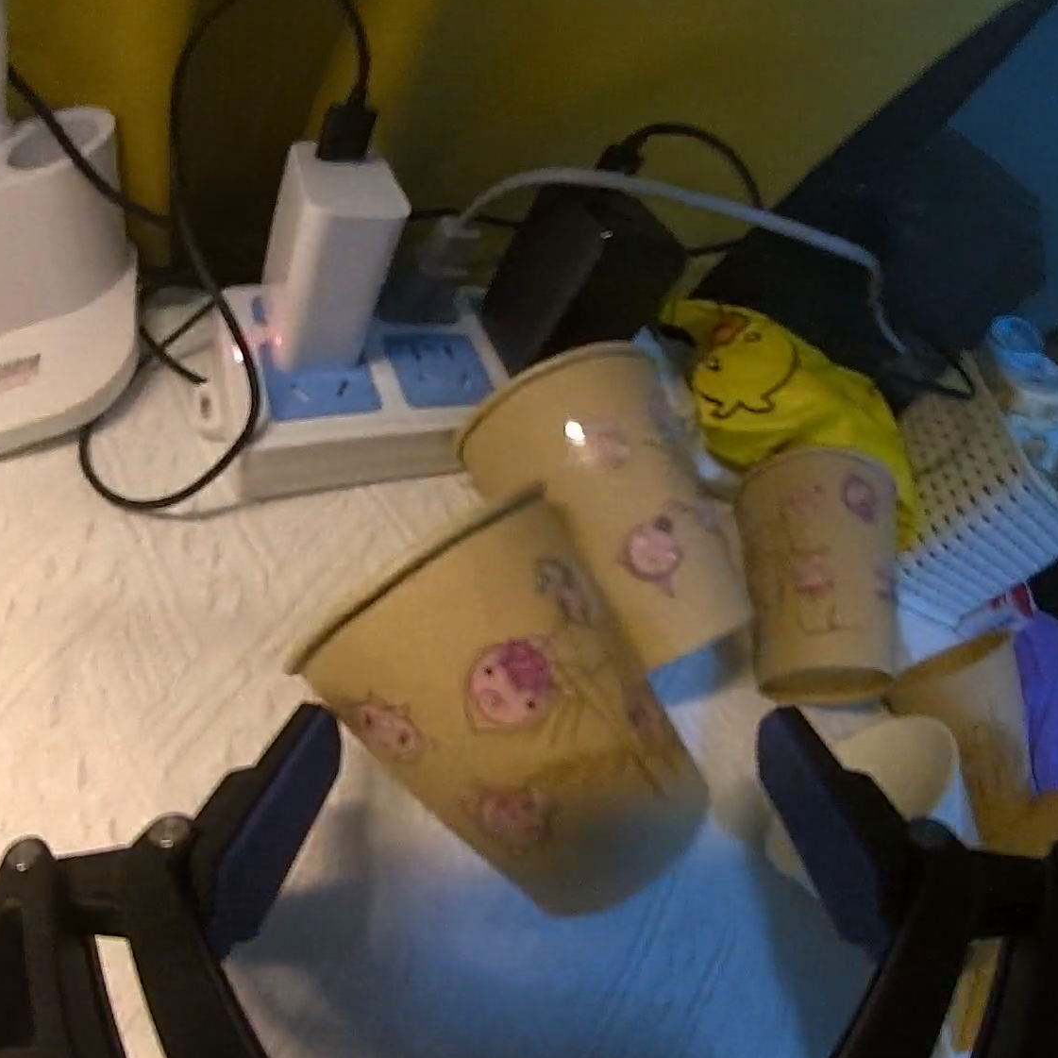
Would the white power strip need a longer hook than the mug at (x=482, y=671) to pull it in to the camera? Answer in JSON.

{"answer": "yes"}

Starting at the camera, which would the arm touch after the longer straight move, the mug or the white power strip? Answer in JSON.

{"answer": "the white power strip"}

